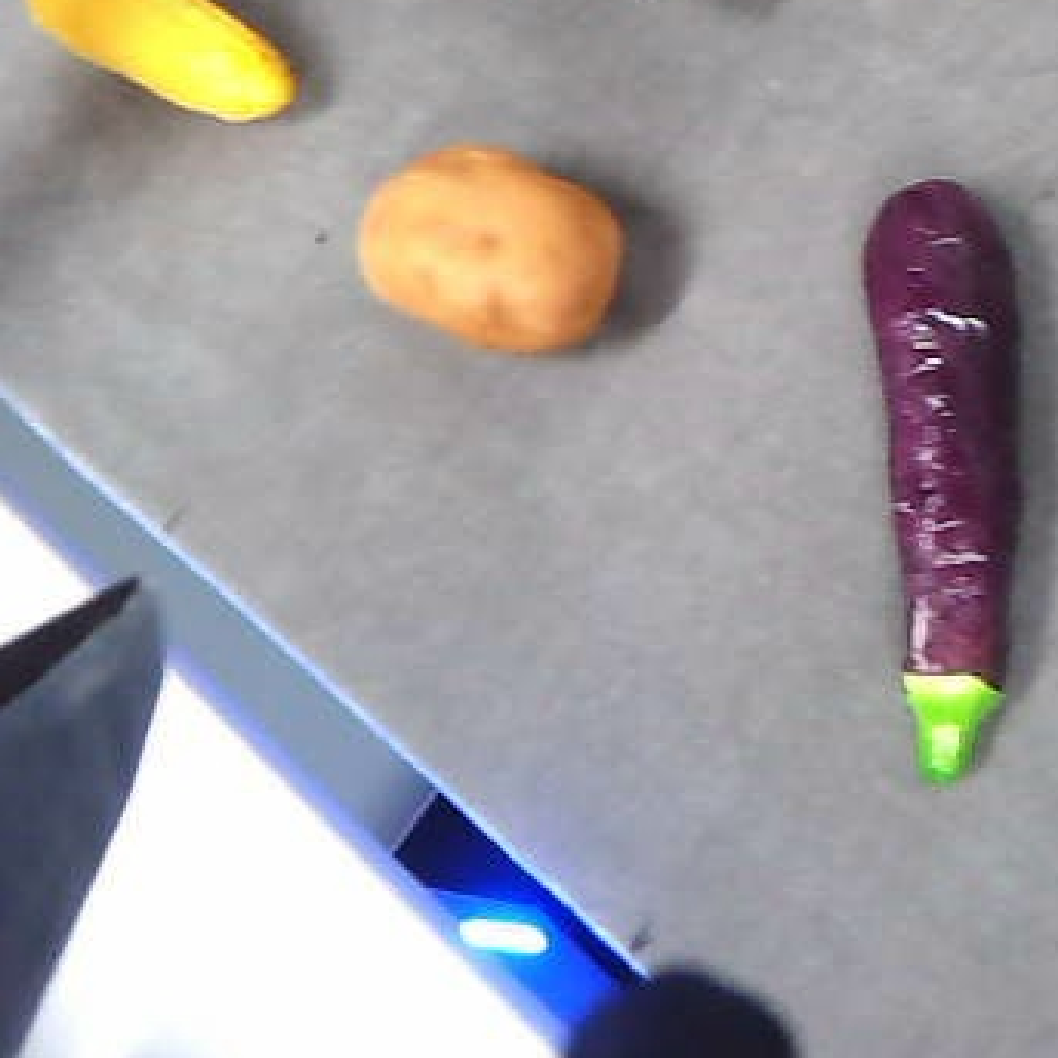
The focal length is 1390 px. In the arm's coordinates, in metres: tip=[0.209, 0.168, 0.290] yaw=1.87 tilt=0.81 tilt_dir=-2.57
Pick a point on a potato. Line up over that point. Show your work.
Potato: pixel (488, 248)
Spot straight below the gripper: (929, 829)
Offset right in the image ≈ -0.117 m
Offset up in the image ≈ 0.166 m
Image right, in the arm's axes = (cos(yaw), sin(yaw)) = (cos(1.87), sin(1.87)) = (-0.295, 0.956)
Image up, in the arm's axes = (-sin(yaw), cos(yaw)) = (-0.956, -0.295)
Move = offset right × image right + offset up × image up = -0.117 × (-0.295, 0.956) + 0.166 × (-0.956, -0.295) = (-0.124, -0.161) m
Goal = tip + move = (0.209, 0.168) + (-0.124, -0.161) = (0.085, 0.007) m
Length of the move = √((-0.124)² + (-0.161)²) = 0.203 m
Already lined up (within 0.02 m)? 0.203 ≥ 0.02, so no
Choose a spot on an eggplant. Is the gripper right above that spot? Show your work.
Eggplant: pixel (948, 451)
Spot straight below the gripper: (929, 829)
Offset right in the image ≈ 0.015 m
Offset up in the image ≈ 0.095 m
Image right, in the arm's axes = (cos(yaw), sin(yaw)) = (cos(1.87), sin(1.87)) = (-0.295, 0.956)
Image up, in the arm's axes = (-sin(yaw), cos(yaw)) = (-0.956, -0.295)
Move = offset right × image right + offset up × image up = 0.015 × (-0.295, 0.956) + 0.095 × (-0.956, -0.295) = (-0.095, -0.014) m
Goal = tip + move = (0.209, 0.168) + (-0.095, -0.014) = (0.114, 0.154) m
Length of the move = √((-0.095)² + (-0.014)²) = 0.096 m
Lined up (within 0.02 m)? 0.096 ≥ 0.02, so no
